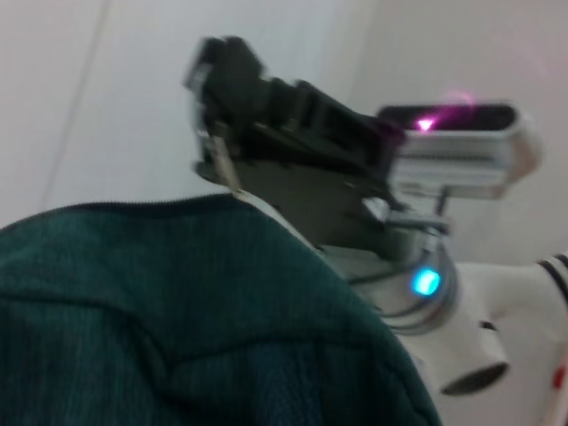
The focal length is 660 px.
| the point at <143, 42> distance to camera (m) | 0.69 |
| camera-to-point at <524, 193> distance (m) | 1.44 |
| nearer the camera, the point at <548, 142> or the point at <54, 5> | point at <54, 5> |
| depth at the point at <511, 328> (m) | 1.34 |
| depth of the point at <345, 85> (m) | 1.43 |
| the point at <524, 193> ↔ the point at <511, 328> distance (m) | 0.30 |
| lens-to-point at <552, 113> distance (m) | 1.45 |
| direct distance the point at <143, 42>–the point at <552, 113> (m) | 1.05 |
